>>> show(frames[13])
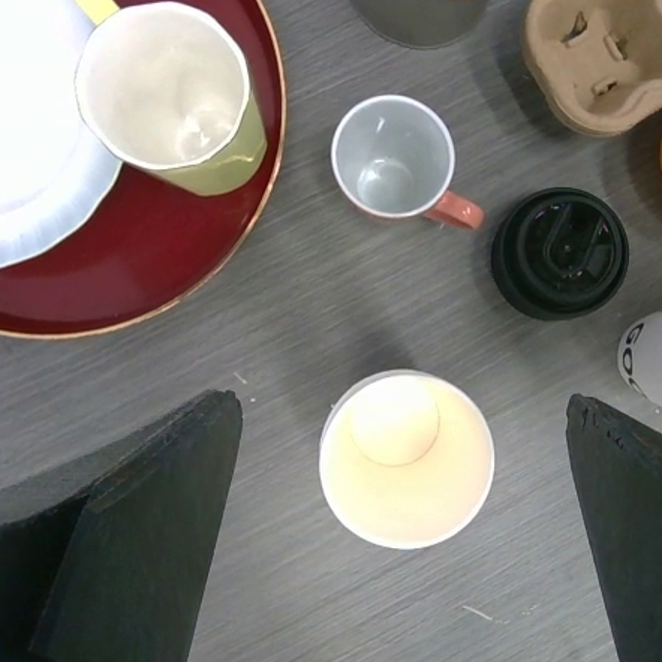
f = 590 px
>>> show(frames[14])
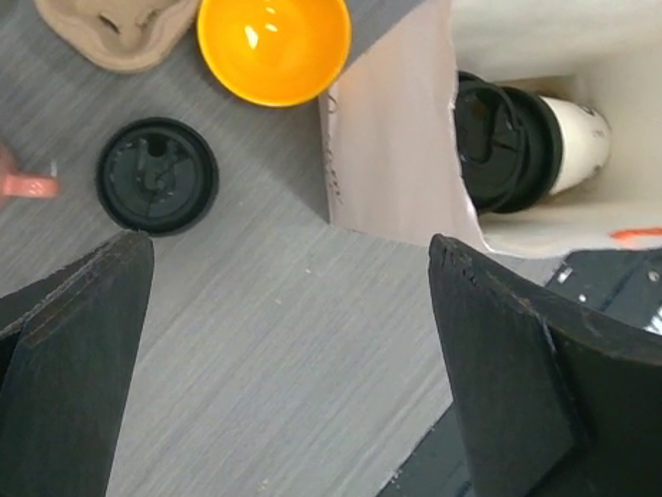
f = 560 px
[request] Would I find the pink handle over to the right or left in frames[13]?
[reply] right
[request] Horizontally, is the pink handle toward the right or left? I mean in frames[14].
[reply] left
